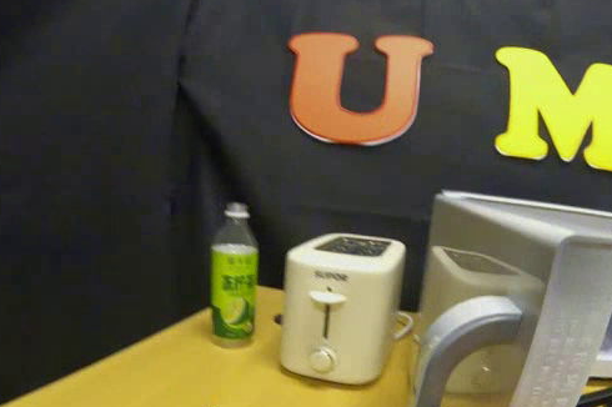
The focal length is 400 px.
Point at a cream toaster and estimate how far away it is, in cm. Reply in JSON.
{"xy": [341, 306], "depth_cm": 41.1}
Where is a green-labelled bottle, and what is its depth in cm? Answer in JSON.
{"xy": [235, 277], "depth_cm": 48.2}
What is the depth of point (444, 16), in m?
0.772
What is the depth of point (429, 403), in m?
0.136
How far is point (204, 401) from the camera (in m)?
0.375
